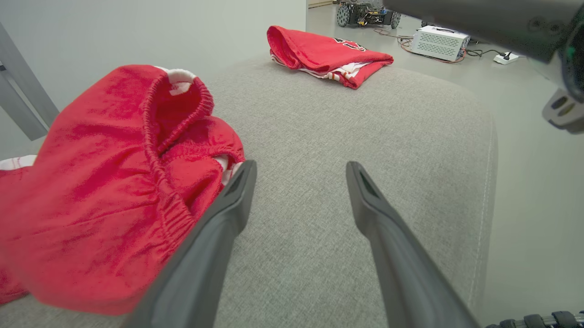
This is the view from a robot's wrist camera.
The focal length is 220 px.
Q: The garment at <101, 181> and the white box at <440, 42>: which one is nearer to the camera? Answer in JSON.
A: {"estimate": "garment"}
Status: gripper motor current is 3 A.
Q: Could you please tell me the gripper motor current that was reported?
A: The reported gripper motor current is 3 A.
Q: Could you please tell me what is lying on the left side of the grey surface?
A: It is a bunched-up piece of red clothing or cloth with gathered edges and some white trim.
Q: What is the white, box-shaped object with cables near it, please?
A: It looks like a white electrical device, possibly a power supply, sitting on the floor.
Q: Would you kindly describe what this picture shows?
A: Two dark gripper fingers reach over a grey fabric-covered surface with red cloth items on it, while a white box, cables and a wheeled device sit on the floor behind.
